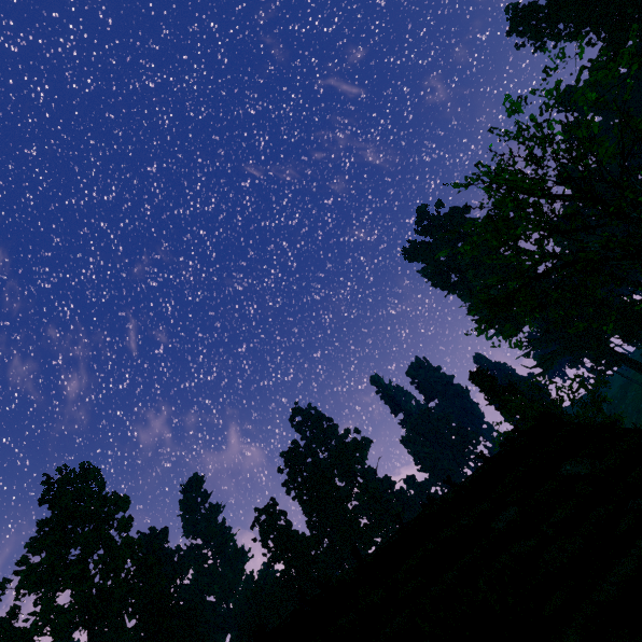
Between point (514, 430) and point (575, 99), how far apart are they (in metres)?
14.4

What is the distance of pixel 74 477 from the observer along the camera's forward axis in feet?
193

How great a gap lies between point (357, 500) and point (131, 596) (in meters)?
43.0

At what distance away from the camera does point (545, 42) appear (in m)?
57.3

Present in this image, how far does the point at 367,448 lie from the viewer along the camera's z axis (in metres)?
78.1

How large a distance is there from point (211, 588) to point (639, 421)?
98985 mm

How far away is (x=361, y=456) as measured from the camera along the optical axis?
241 feet

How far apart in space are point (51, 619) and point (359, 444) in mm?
49092

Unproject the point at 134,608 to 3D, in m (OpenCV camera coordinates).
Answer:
(-28.86, 44.35, 53.95)

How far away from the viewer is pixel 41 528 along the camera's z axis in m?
50.2

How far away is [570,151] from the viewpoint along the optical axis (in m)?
14.9

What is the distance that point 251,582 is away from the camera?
79942mm

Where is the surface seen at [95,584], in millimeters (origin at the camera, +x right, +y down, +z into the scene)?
(-27956, 32641, 43237)

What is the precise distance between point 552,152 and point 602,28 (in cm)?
6875

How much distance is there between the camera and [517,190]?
15502mm

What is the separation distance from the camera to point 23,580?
4336cm

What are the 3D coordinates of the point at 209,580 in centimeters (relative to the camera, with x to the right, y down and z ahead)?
(-2565, 5966, 8032)
